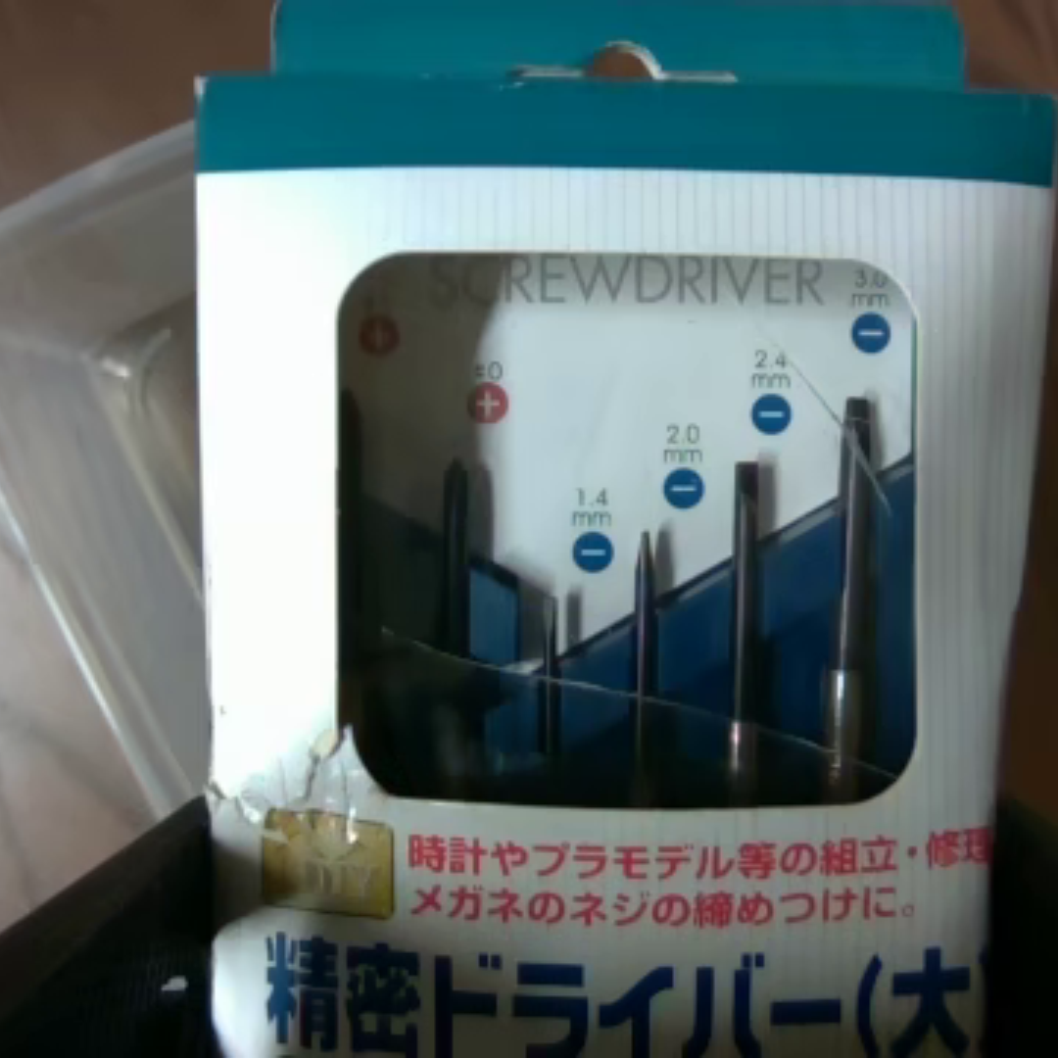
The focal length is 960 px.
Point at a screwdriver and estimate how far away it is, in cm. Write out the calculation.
Pixel: (844, 680)
Edge pixels: (839, 801), (862, 399)
Size in pixels = √((862 - 839)² + (801 - 399)²) = 403 px
Real size ≈ 3.5 cm
Depth = focal length × real size / size in pixels = 960 × 3.5 / 403 = 8.3 cm
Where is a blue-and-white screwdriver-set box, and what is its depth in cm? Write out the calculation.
Pixel: (624, 245)
Edge pixels: (204, 529), (1024, 529)
Size in pixels = 1024 - 204 = 820 px
Real size ≈ 7.1 cm
Depth = focal length × real size / size in pixels = 960 × 7.1 / 820 = 8.3 cm
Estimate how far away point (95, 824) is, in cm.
37.4
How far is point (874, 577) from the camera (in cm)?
8.4
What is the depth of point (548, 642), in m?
0.088
